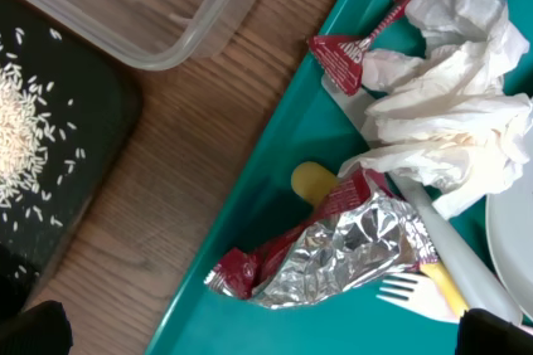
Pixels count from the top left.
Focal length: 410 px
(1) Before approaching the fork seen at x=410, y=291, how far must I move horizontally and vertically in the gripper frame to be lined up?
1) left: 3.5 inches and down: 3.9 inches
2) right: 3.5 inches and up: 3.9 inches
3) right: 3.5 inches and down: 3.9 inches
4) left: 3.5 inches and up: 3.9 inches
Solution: 3) right: 3.5 inches and down: 3.9 inches
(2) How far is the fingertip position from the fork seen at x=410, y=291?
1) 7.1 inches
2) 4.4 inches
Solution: 1) 7.1 inches
